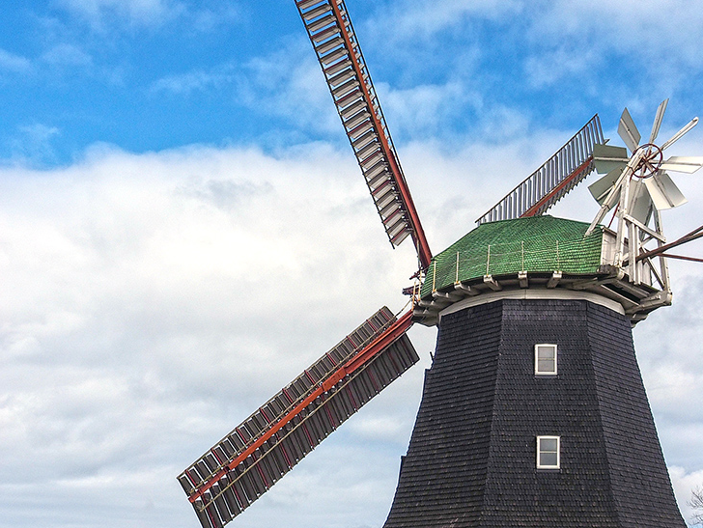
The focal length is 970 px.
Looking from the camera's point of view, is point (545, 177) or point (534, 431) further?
point (545, 177)

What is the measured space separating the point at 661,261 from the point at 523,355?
13.0 ft

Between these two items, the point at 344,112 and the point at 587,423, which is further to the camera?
the point at 344,112

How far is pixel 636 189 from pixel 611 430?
5.22 meters

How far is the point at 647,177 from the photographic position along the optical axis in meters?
20.9

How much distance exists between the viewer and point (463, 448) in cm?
1948

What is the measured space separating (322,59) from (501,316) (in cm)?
724

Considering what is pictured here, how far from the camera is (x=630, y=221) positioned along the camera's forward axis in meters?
20.4

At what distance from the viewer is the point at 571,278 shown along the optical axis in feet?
65.7

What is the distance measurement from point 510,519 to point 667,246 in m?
6.63

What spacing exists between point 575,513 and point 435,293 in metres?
5.69

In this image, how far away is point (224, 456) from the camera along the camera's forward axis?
2089 centimetres

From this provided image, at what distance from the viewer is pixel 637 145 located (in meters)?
21.2

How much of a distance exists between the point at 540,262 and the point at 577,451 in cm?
395

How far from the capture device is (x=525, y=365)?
19897 mm

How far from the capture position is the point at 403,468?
2046cm

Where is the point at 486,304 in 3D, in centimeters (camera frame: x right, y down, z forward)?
(289, 88, 2083)

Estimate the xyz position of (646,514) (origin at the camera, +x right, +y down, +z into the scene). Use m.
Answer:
(5.80, 4.91, 18.92)

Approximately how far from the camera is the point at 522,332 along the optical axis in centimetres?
2023

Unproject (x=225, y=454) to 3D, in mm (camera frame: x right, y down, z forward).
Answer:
(-2749, 4152, 20912)

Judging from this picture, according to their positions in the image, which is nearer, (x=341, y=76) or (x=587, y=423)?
(x=587, y=423)
